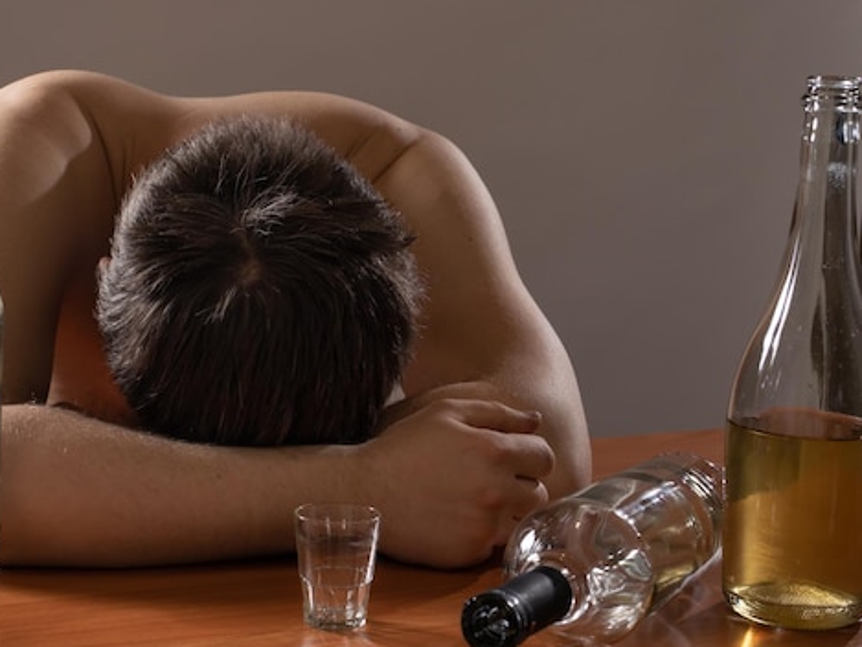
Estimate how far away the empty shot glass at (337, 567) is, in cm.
153.1
